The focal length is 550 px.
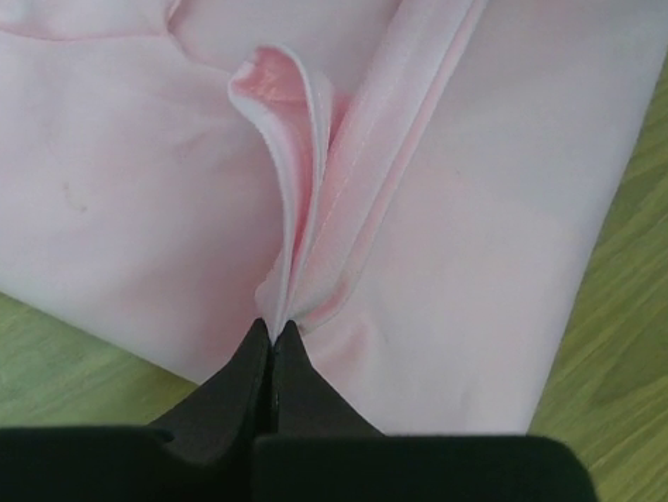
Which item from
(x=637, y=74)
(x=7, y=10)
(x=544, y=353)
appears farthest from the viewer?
(x=637, y=74)

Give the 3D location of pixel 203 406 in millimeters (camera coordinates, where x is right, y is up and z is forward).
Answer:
(-21, -25, 87)

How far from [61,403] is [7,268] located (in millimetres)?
51

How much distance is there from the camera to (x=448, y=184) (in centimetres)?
23.0

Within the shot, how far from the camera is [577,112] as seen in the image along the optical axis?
252mm

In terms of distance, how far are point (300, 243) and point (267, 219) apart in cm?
5.5

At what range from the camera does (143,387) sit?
19.7 cm

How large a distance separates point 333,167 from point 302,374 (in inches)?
3.40

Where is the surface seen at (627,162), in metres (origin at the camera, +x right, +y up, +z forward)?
(0.135, 0.040, 0.262)

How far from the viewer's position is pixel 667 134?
0.272 m

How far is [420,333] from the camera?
0.727ft

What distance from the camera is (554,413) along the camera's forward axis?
242mm

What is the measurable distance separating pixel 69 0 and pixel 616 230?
0.246m

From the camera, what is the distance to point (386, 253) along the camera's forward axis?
0.721ft

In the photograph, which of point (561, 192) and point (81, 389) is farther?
point (561, 192)

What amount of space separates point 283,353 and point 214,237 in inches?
3.70

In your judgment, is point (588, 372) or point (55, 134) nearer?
point (55, 134)

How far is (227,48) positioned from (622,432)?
23.5cm

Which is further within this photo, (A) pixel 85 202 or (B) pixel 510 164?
(B) pixel 510 164

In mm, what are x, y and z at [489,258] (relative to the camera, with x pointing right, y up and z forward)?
(64, -3, 233)

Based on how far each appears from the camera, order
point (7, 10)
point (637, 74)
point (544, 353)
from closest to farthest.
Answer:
point (7, 10) < point (544, 353) < point (637, 74)

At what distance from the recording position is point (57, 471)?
31mm

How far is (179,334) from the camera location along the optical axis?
0.644 feet
